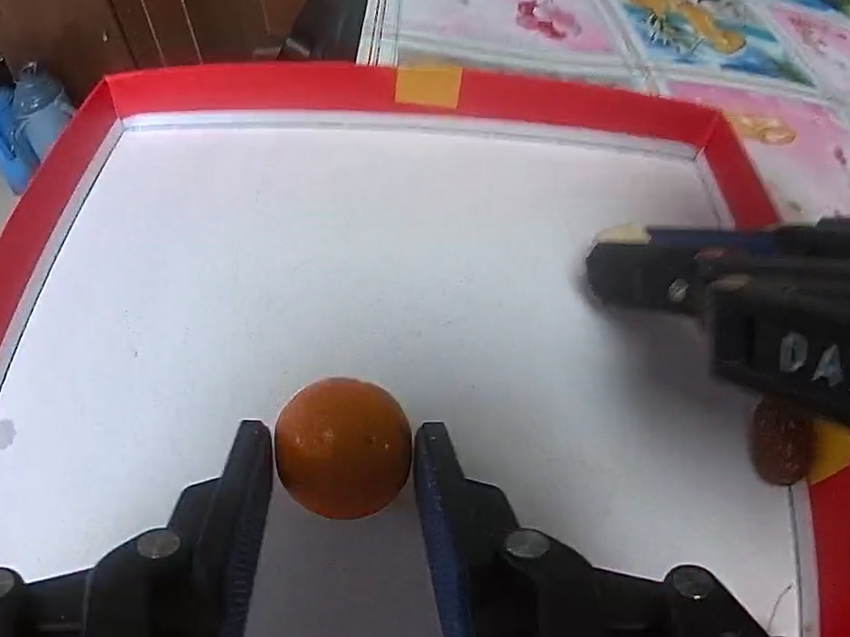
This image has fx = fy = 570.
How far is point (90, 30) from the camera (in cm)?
122.3
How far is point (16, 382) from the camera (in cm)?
16.0
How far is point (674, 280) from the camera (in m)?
0.122
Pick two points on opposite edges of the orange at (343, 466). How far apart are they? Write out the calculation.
True span ≈ 3.1 cm
Endpoints: (343, 377), (343, 520)
Span in pixels = 520 - 377 = 143 px
